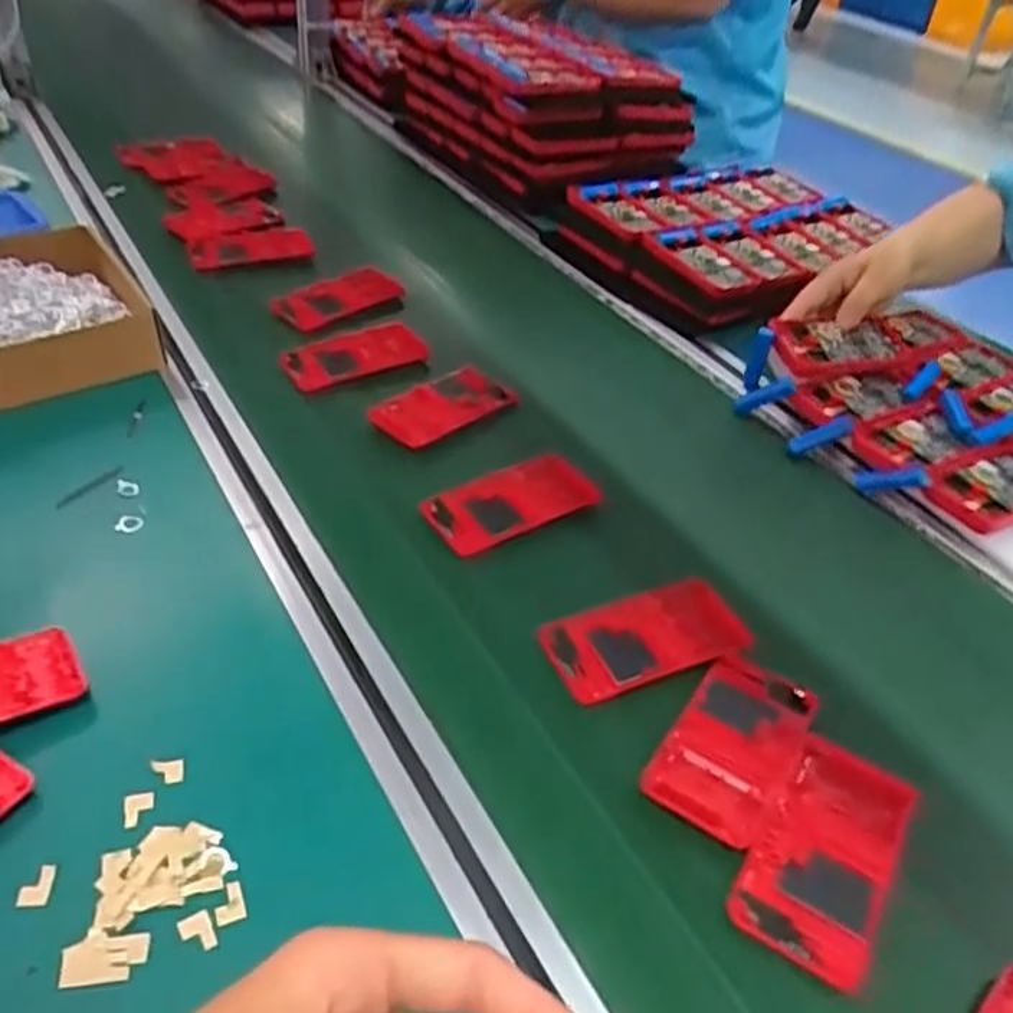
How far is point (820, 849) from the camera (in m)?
0.435
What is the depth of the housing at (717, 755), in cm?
48.3
